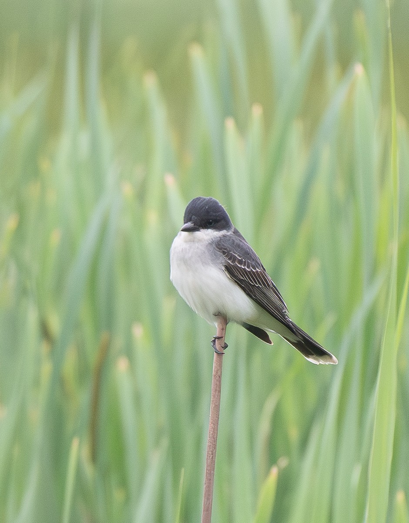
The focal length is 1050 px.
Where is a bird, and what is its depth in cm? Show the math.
Pixel: (232, 279)
Opposite edges: (182, 225), (317, 364)
Span in the image = sqrt((317 - 182)^2 + (364 - 225)^2) = 194 px
Actual span: about 17.5 cm
Distance = focal length * actual span / span in the image = 1050 * 17.5 / 194 = 94.7 cm
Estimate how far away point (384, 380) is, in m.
0.760
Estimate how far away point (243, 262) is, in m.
0.975
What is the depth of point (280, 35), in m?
1.179
